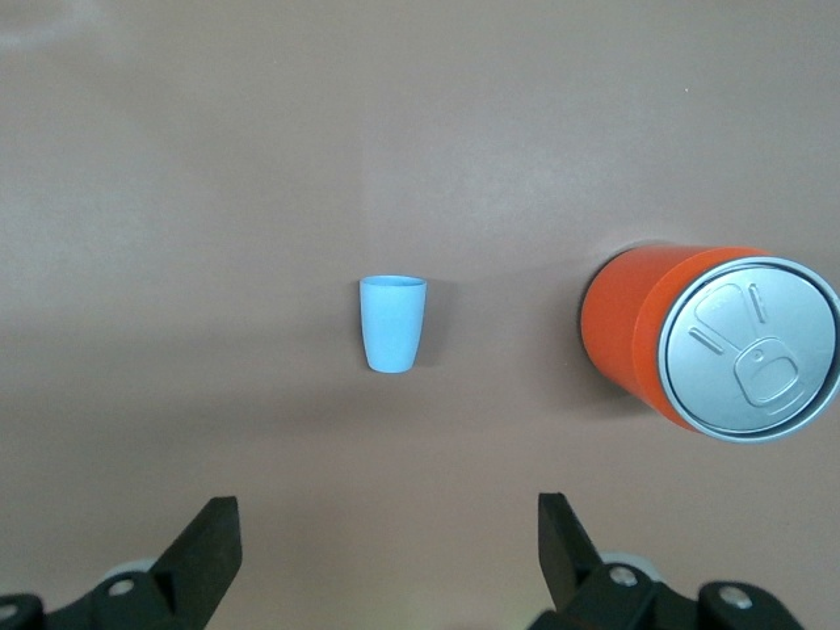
(1) What's the grasp width for the cup near [391, 301]?
Solution: Maybe 70 mm.
(2) how far the can near [718, 335] from the cup near [391, 301]
Solution: That's roughly 321 mm.
(3) What is the longest dimension of the cup near [391, 301]?
Solution: Looks like 119 mm.
(4) What distance is the cup near [391, 301] from the camera at?
Solution: Approximately 569 mm.
